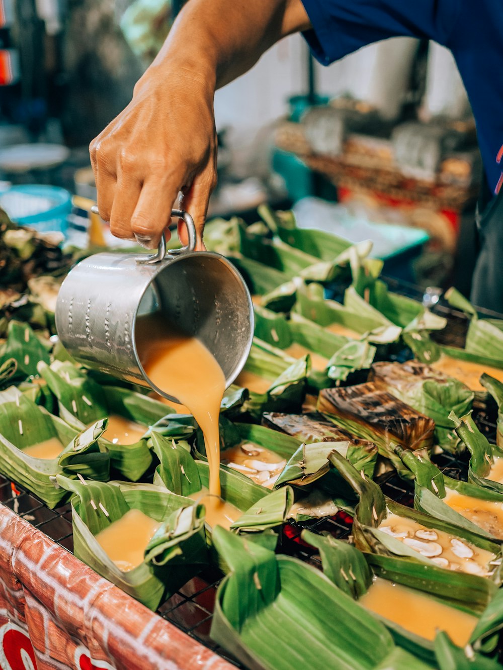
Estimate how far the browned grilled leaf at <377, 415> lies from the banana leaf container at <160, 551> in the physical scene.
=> approximately 6.8 in
